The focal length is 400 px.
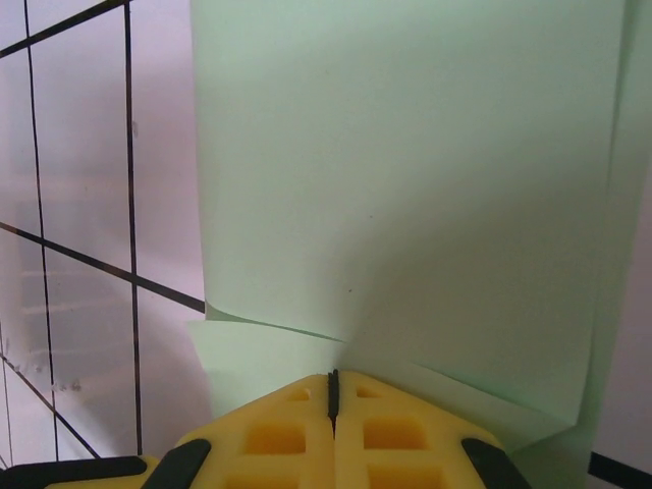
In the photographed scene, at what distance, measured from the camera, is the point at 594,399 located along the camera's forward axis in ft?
0.21

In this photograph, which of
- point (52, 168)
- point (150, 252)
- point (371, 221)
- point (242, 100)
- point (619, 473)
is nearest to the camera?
point (619, 473)

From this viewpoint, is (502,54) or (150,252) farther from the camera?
(150,252)

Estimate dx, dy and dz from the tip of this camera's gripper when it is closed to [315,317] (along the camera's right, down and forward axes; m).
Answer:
(-0.005, -0.018, 0.005)

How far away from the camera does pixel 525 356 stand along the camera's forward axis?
0.228ft

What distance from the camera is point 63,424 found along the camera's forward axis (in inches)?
8.86

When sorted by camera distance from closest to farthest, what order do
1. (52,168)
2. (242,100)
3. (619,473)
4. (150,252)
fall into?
1. (619,473)
2. (242,100)
3. (150,252)
4. (52,168)

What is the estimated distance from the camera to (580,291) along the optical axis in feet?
0.21

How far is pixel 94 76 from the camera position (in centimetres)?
15.7

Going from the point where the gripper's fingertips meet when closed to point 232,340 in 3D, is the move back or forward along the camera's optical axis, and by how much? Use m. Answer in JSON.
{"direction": "forward", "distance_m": 0.027}

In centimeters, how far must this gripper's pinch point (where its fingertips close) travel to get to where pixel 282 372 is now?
2.0

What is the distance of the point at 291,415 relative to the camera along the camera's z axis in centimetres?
7.1

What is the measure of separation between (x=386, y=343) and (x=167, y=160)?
93 millimetres

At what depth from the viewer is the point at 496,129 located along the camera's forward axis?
6.8 cm

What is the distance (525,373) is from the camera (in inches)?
2.75

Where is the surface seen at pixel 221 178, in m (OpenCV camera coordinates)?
(-0.030, -0.020, 0.115)

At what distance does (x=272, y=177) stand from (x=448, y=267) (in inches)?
1.98

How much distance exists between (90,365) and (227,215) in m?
0.13

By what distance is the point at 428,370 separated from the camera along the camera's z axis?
3.16 inches

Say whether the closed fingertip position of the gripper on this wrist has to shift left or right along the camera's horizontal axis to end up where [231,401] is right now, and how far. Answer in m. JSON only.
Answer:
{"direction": "left", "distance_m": 0.031}

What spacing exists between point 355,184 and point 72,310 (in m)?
0.18

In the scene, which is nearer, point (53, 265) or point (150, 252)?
point (150, 252)

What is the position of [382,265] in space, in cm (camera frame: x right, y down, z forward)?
(1.2, 0.4, 8.5)

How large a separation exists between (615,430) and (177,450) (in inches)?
2.68

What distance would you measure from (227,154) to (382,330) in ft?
0.21

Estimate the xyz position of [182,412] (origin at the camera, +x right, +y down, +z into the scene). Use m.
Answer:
(-0.051, 0.058, 0.143)

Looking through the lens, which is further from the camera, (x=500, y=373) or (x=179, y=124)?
(x=179, y=124)
